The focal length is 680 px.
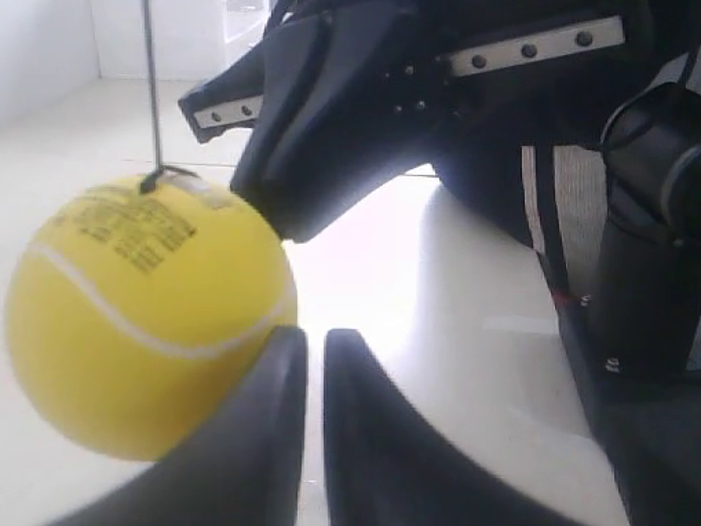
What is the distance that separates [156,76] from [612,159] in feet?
3.230

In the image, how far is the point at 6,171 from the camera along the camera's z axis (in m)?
0.794

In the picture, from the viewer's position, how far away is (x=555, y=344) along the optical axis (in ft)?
1.609

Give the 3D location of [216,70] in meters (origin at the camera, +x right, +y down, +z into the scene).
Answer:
(-0.244, -0.350, 1.210)

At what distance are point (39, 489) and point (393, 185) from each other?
0.487 meters

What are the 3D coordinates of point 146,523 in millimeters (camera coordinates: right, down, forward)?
(-17, 22, 58)

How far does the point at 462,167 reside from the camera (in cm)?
68.1

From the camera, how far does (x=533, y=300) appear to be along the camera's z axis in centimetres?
54.2

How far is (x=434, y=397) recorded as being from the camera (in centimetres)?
44.0

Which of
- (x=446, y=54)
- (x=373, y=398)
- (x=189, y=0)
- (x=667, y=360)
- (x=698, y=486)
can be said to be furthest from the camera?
(x=189, y=0)

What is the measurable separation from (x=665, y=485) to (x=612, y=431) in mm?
39

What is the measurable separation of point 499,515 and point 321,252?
0.552 meters

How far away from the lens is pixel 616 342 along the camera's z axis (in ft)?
1.389

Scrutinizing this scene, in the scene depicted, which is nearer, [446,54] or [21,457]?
[446,54]

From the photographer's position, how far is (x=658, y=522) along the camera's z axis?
0.352 m

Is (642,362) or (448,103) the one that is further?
(642,362)

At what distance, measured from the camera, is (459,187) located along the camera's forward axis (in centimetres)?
69.9
